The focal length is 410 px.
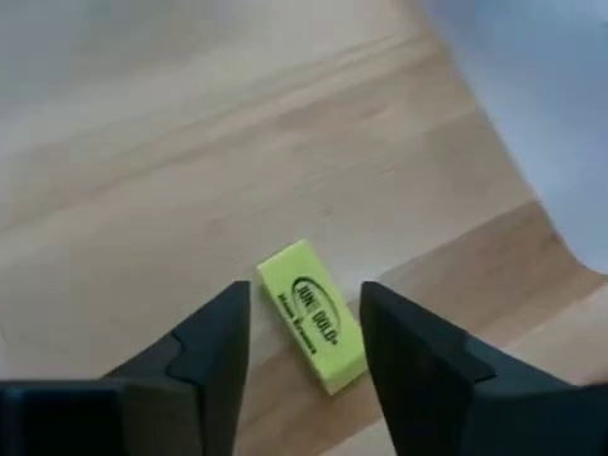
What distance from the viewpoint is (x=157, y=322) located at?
5.20 inches

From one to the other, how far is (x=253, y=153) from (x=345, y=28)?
0.225ft

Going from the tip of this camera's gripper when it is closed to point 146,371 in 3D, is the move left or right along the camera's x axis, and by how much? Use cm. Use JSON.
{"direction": "left", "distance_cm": 2.5}

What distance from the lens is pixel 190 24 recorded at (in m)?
0.16

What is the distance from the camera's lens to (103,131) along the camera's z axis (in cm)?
14.0

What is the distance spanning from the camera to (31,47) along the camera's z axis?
0.14m

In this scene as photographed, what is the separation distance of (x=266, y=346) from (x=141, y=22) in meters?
0.13

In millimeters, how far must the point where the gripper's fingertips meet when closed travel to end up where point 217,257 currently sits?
46

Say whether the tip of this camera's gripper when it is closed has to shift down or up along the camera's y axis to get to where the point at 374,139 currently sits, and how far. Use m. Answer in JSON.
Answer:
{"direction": "up", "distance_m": 0.055}

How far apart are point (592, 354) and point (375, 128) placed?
123 millimetres

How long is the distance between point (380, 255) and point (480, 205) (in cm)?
4.9

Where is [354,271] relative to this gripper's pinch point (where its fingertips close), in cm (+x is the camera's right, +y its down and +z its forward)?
(1.6, -0.4, 4.2)

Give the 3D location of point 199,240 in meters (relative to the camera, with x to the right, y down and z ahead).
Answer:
(-0.036, 0.004, 0.141)

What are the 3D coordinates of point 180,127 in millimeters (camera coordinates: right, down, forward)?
(-45, -37, 147)

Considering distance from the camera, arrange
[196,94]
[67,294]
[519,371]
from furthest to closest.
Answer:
[196,94] → [67,294] → [519,371]

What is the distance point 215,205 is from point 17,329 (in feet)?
0.24

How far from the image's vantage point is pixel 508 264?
0.550 ft

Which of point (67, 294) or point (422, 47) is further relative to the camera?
point (422, 47)

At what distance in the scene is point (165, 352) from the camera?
6.5cm

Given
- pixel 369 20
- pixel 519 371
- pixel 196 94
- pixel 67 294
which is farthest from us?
pixel 369 20

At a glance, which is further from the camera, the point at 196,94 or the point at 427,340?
the point at 196,94

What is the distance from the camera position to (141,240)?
0.445 ft

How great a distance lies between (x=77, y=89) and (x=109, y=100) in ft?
0.04

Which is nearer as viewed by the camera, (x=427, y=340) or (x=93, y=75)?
(x=427, y=340)

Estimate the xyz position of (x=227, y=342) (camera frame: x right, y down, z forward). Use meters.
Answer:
(-0.014, 0.020, 0.071)

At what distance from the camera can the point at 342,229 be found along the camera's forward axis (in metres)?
0.15

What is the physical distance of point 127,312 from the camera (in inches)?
5.13
